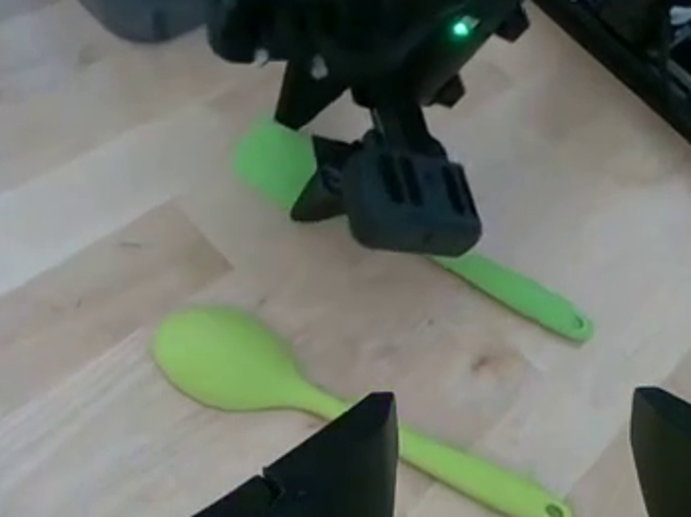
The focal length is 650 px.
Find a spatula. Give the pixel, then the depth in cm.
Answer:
(508, 291), 32.8 cm

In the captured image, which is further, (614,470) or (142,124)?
(142,124)

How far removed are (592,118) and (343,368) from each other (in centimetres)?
23.5

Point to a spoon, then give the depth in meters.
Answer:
(237, 360), 0.293 meters

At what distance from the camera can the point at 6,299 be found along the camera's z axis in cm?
30.4

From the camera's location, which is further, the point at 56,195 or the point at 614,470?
the point at 56,195

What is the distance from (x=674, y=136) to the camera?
1.319ft

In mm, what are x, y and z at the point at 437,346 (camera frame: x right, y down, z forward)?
(45, 43, 312)

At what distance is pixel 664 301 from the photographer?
33.8cm

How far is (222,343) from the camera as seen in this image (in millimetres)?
296

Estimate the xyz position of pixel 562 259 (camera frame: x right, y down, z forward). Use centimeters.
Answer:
(12.0, 0.0, 34.4)

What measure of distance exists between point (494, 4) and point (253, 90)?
17.4cm

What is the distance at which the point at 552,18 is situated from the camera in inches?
17.40

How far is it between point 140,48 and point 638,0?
30.2 cm

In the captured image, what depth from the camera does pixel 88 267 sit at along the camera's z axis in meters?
0.315

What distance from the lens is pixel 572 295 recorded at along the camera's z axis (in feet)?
1.096

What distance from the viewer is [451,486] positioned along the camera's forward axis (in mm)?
278

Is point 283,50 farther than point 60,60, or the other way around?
point 60,60

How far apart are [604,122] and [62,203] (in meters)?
0.312
